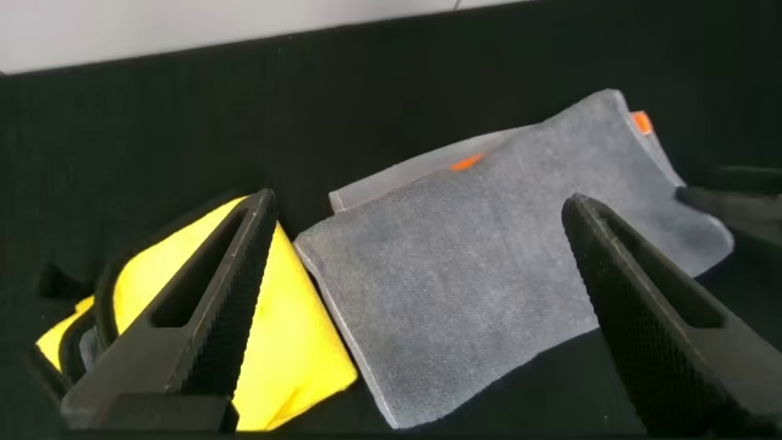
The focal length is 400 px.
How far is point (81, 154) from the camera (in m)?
0.307
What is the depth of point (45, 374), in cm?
25.2
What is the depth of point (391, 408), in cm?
27.6
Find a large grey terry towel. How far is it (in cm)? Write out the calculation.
Pixel: (441, 264)
Edge pixels: (473, 166), (564, 340)
Size in pixels = sqrt((564 - 473)^2 + (340 - 166)^2) = 196 px
Actual size: about 16.2 cm
Depth = focal length * actual size / size in pixels = 400 * 16.2 / 196 = 33.1 cm
